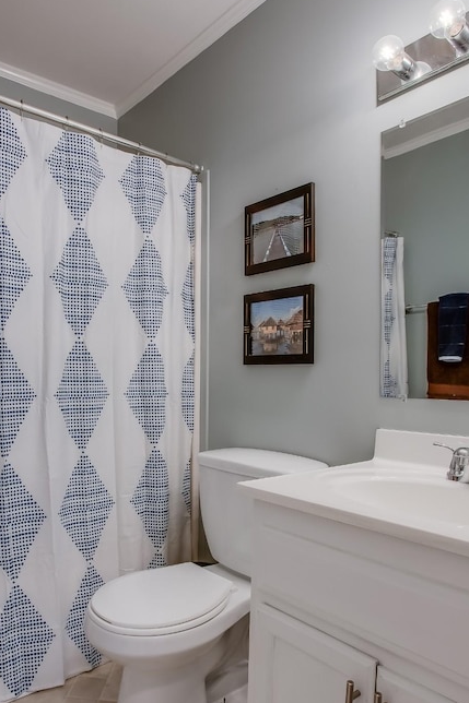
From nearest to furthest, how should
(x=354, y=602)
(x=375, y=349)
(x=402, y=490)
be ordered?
1. (x=354, y=602)
2. (x=402, y=490)
3. (x=375, y=349)

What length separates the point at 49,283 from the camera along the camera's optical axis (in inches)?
65.8

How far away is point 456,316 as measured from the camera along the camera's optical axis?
1343 millimetres

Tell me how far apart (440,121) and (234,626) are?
1.58m

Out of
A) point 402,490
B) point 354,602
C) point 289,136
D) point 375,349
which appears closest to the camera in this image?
point 354,602

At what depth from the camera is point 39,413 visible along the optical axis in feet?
5.35

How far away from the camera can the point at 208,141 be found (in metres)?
2.16

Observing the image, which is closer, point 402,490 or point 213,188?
point 402,490

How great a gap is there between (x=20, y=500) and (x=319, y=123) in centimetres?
157

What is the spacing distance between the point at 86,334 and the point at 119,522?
72cm

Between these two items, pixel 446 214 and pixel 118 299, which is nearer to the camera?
pixel 446 214

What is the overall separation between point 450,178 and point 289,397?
81cm

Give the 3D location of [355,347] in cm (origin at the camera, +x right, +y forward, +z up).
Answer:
(37, 158, 1)

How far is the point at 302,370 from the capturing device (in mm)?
1736

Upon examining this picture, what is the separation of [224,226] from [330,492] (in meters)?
1.31

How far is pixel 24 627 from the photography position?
5.12 feet

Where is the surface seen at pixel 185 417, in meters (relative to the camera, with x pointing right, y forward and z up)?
(-0.21, 2.05, -0.28)

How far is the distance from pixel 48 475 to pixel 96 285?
0.69 metres

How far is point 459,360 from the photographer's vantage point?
1.34 metres

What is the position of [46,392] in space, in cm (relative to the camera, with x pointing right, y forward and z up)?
(-63, 164, -14)

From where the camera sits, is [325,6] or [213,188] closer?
[325,6]

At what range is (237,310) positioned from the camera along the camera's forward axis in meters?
1.99

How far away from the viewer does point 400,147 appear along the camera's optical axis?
1488 mm
